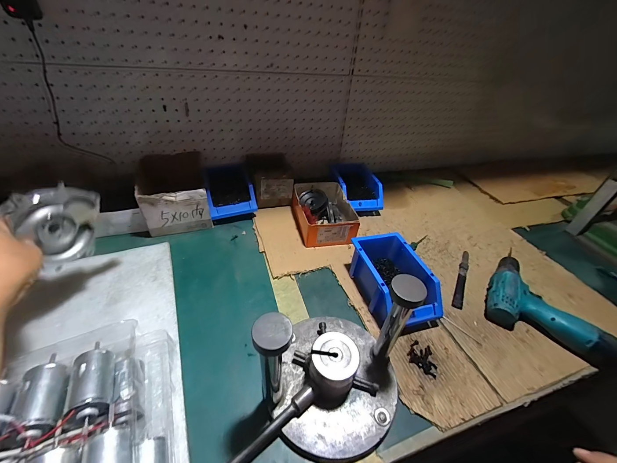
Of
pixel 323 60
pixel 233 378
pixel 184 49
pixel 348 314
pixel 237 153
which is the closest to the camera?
pixel 233 378

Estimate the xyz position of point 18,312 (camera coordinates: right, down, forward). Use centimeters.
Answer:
(-48.2, 13.5, 44.9)

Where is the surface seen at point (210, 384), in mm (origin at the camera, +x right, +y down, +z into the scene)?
(-145, 226, 400)

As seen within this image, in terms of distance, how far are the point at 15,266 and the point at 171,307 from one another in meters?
0.230

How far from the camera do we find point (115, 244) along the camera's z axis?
0.608 meters

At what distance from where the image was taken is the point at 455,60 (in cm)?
72.7

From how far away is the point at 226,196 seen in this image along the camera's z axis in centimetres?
70.4

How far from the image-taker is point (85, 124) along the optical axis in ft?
2.044

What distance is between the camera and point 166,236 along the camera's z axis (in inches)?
25.20

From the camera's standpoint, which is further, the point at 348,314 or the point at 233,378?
the point at 348,314

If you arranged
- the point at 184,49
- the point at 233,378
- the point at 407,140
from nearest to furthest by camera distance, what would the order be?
the point at 233,378 < the point at 184,49 < the point at 407,140

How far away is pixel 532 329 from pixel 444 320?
16.0 cm

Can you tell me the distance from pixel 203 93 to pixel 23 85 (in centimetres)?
34.7

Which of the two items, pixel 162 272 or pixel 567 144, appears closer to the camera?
pixel 162 272

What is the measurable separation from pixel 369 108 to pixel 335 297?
0.547 metres

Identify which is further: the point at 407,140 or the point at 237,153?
the point at 407,140

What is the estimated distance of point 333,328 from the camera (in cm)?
46.6

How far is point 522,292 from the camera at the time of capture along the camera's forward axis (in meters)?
0.511

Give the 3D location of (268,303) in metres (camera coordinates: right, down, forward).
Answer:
(-0.076, 0.138, 0.517)

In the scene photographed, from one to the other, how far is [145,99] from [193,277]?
0.428 meters

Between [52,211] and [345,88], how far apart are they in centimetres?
67.0

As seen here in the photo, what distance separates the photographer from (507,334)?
493 millimetres

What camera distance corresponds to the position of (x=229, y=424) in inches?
14.46
